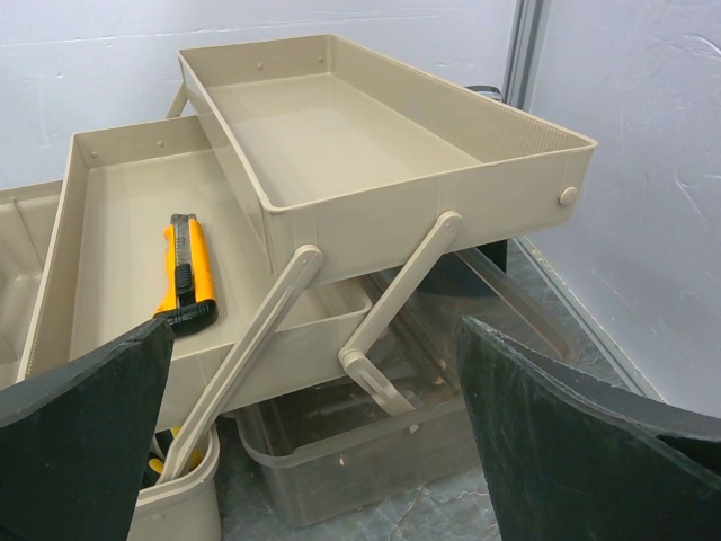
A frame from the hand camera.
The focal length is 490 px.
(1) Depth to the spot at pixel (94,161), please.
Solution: 484 millimeters
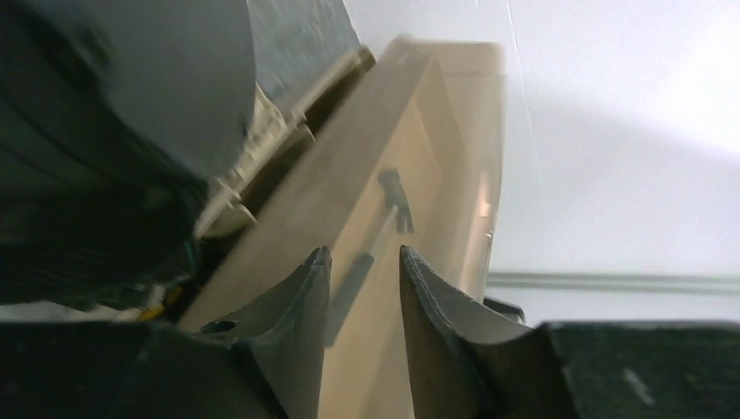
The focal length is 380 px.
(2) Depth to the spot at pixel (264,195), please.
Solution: 298 millimeters
